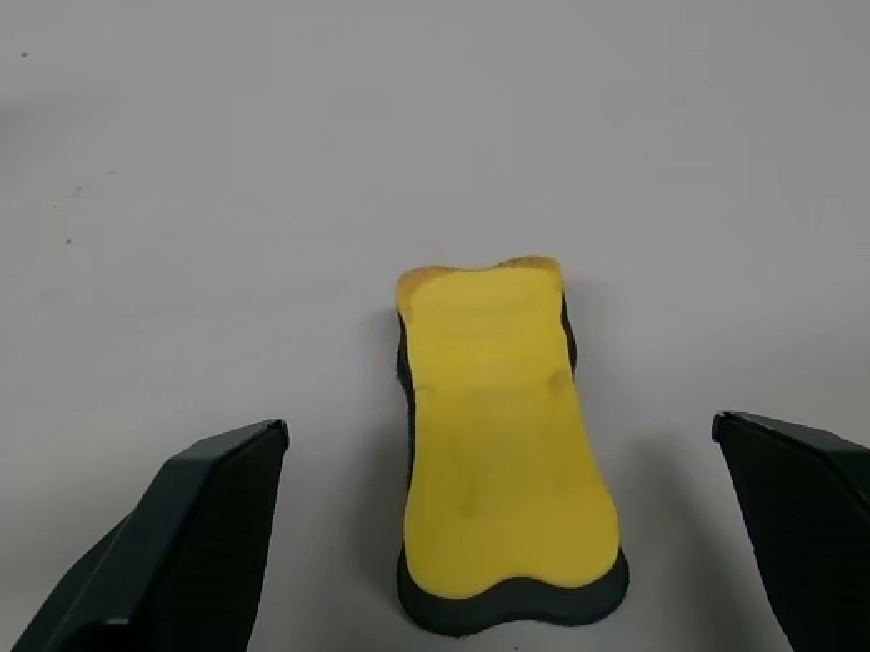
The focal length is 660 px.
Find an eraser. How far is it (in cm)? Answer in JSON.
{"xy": [505, 446], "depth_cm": 10.6}
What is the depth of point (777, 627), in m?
0.101
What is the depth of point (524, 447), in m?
0.106
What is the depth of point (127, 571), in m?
0.062
